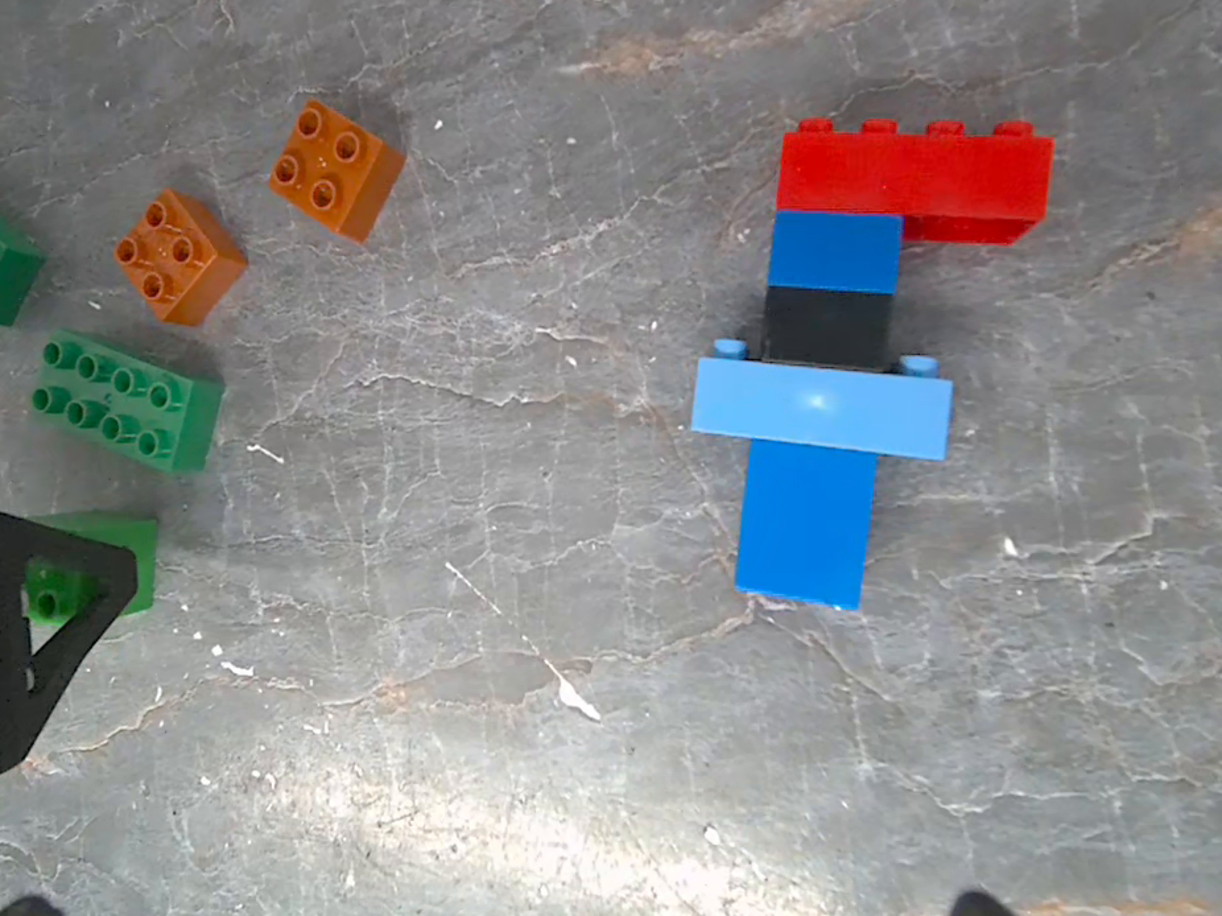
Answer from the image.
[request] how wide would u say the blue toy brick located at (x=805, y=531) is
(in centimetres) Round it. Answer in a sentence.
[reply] I'd say 3 centimetres.
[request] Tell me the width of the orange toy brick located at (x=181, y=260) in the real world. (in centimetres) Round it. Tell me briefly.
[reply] Looks like 4 centimetres.
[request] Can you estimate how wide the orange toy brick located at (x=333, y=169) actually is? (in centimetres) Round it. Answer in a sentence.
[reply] It measures about 4 centimetres.
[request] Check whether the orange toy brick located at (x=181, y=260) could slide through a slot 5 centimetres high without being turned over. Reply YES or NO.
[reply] YES
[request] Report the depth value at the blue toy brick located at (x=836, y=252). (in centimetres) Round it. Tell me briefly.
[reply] Close to 23 centimetres.
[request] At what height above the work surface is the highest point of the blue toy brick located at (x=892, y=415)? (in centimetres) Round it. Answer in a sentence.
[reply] Its top is 3 centimetres up.
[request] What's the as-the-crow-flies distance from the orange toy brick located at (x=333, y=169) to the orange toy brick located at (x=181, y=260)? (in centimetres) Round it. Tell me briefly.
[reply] roughly 6 centimetres
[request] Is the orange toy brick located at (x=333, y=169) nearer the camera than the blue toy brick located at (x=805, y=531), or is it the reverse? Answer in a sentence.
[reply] The closer one is the blue toy brick.
